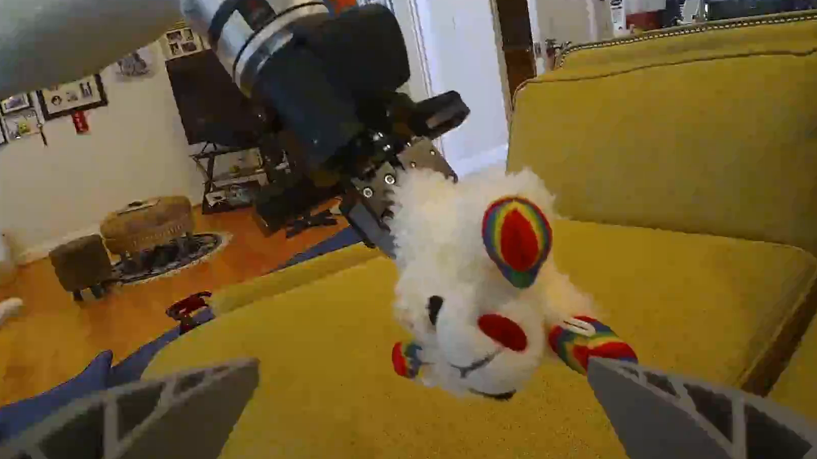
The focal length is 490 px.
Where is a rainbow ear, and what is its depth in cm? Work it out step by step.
Location: (515, 227)
Endpoints: (491, 260), (545, 217)
Span in the image = √((545 - 491)² + (260 - 217)²) = 69 px
Actual span ≈ 2.2 cm
Depth = focal length × actual span / span in the image = 490 × 2.2 / 69 = 15.6 cm
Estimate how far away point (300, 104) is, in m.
0.258
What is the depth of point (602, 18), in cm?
217.9
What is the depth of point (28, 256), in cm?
411.9
